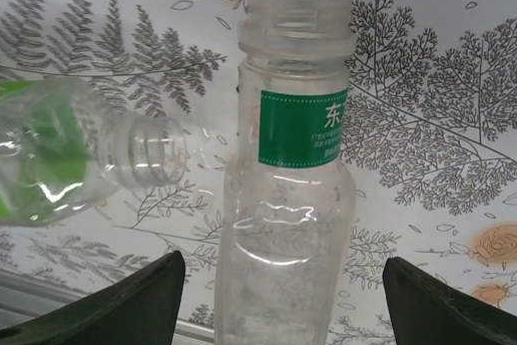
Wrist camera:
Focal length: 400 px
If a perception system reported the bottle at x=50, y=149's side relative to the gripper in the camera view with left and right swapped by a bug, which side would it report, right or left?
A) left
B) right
B) right
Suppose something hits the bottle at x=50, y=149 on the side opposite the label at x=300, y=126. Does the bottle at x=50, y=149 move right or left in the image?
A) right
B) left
A) right
